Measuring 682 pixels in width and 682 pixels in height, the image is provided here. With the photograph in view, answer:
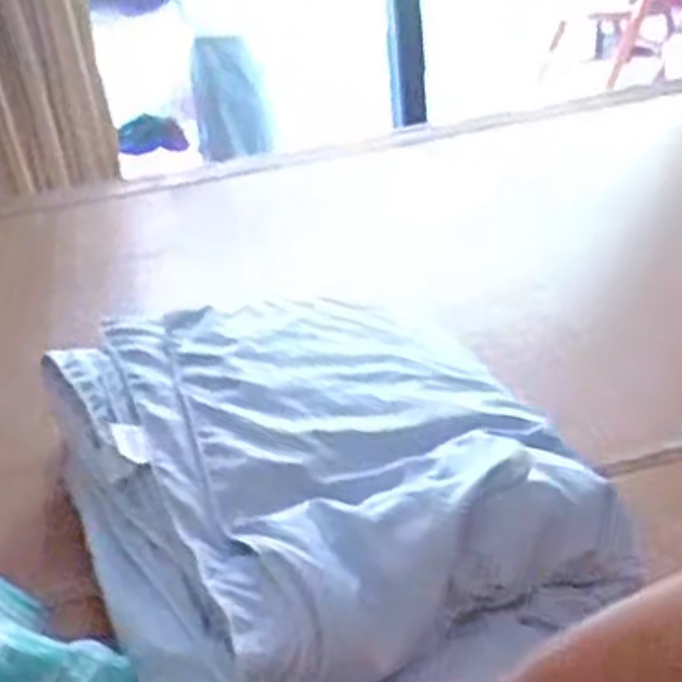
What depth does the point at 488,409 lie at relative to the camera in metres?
0.85

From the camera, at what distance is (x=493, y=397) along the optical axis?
874 mm

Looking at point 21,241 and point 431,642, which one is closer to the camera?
point 431,642

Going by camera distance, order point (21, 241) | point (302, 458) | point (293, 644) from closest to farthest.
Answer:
point (293, 644) → point (302, 458) → point (21, 241)

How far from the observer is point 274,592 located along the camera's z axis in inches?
27.39

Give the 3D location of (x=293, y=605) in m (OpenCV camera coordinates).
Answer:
(-0.030, 0.165, 0.691)

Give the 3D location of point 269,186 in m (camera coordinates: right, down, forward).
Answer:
(-0.108, -0.231, 1.657)

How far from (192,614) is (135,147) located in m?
1.72

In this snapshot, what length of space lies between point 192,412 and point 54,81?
3.901ft

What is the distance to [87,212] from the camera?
1.57 metres

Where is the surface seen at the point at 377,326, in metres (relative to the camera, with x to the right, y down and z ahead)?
(0.032, -0.013, 0.979)

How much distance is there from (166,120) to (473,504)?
5.885 feet

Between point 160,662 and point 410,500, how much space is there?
19.5cm

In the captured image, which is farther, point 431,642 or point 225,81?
point 225,81

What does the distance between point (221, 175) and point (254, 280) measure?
273 millimetres

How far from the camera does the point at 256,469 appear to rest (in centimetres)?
78.0

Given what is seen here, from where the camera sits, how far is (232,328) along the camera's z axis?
37.86 inches

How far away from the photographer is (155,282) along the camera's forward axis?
5.525ft

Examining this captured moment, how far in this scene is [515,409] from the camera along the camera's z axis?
855mm

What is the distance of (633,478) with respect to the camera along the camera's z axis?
3.062 feet

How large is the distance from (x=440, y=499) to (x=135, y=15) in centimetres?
172.9

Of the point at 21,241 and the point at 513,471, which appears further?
the point at 21,241

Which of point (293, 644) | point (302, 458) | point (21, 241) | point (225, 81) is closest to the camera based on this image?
point (293, 644)
